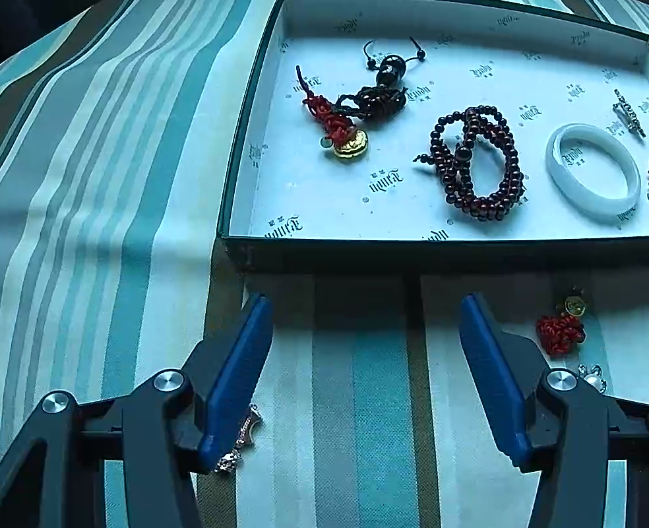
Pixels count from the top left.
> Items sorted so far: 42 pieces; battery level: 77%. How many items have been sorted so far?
So far, 42 pieces have been sorted.
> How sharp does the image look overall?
Slightly soft, but clear enough
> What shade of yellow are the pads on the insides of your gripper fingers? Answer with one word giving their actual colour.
Blue
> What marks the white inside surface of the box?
Repeated small dark printed writing
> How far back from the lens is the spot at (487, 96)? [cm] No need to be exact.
24 cm.
